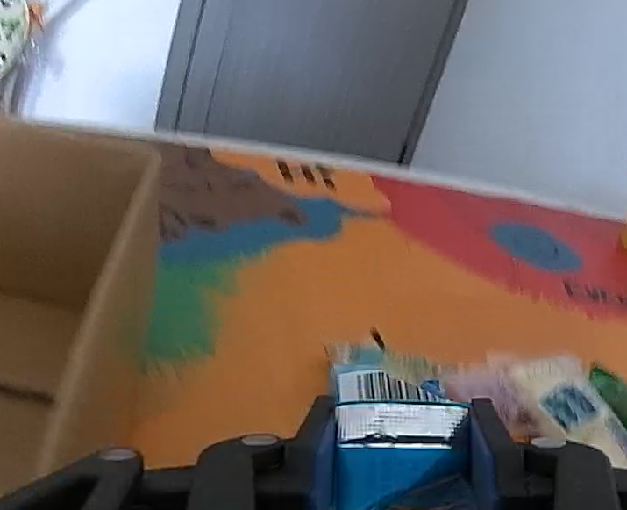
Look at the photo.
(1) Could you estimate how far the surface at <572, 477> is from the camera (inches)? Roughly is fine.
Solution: Depth: 3 inches.
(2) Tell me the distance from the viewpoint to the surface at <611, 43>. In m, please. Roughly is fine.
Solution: 1.26 metres, roughly.
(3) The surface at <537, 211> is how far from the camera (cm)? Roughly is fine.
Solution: I'd say 66 centimetres.
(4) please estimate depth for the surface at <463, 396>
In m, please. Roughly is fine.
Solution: It's roughly 0.32 metres from the lens.
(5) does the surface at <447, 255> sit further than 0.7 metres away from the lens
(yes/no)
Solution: no
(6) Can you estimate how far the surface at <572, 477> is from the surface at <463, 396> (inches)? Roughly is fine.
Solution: I'd say 9 inches.
